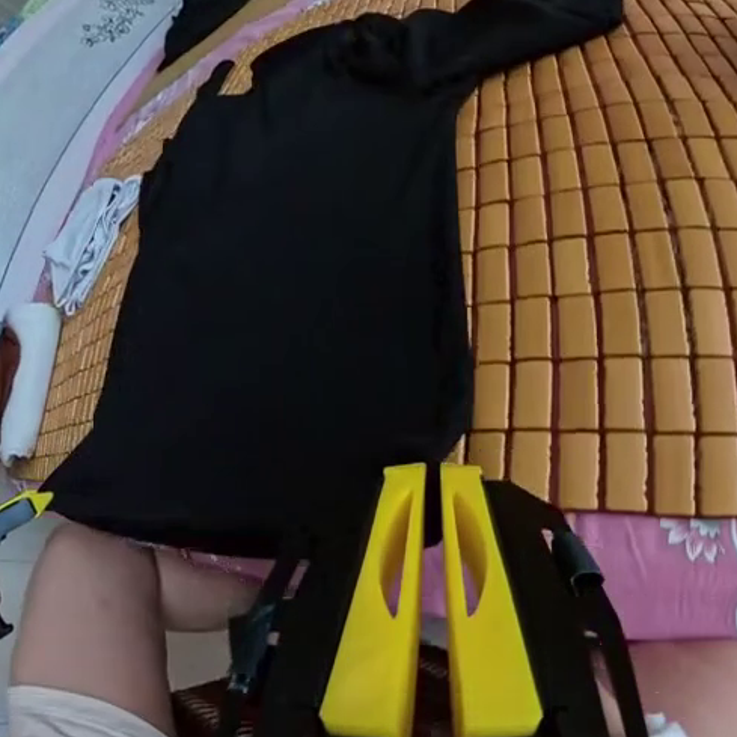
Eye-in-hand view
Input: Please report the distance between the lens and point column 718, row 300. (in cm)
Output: 15.7
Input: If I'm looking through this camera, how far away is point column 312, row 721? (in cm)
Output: 4.9
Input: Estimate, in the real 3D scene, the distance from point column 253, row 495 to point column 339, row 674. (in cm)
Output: 22.6
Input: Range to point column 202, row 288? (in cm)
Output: 37.2
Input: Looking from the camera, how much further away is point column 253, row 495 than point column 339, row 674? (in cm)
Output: 21.2
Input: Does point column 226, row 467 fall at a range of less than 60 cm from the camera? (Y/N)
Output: Y.
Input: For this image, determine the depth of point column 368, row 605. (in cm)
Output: 6.9
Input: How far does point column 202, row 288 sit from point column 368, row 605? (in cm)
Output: 35.7
